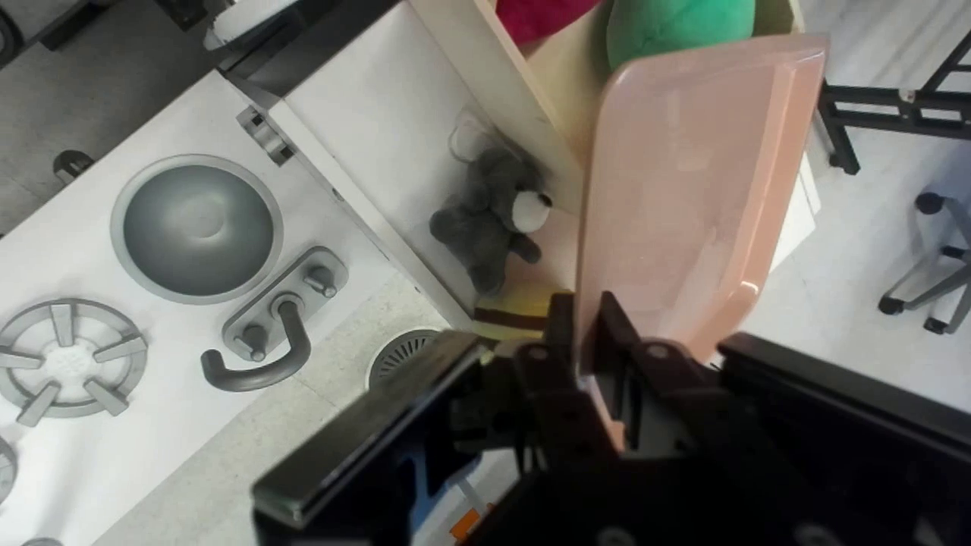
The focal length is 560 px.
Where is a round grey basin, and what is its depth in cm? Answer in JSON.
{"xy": [197, 221], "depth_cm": 60.2}
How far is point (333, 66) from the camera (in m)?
0.24
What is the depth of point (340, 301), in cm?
66.4
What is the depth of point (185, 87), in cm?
89.3
